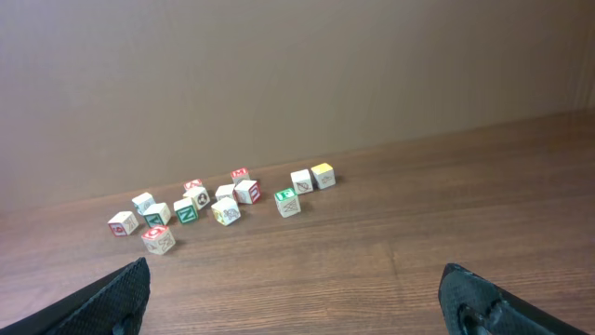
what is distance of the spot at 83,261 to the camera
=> 18.4 inches.
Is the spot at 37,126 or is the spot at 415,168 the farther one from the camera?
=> The spot at 37,126.
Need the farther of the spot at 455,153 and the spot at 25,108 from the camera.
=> The spot at 25,108.
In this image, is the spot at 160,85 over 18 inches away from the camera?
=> Yep.
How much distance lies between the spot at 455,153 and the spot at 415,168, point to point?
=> 3.3 inches.
